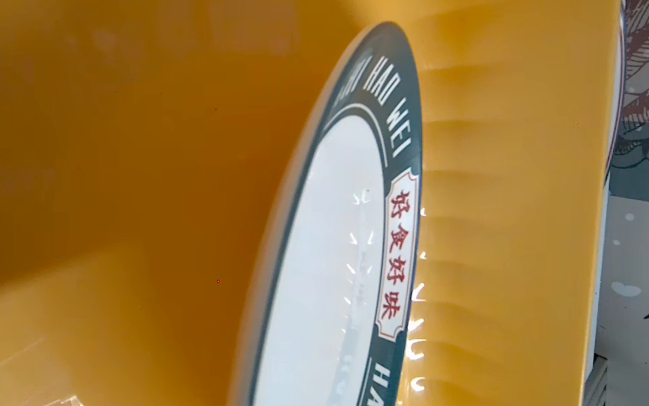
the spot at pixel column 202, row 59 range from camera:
117 mm
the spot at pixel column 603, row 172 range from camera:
181 mm
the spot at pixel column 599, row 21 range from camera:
165 mm
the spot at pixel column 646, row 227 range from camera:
622 mm
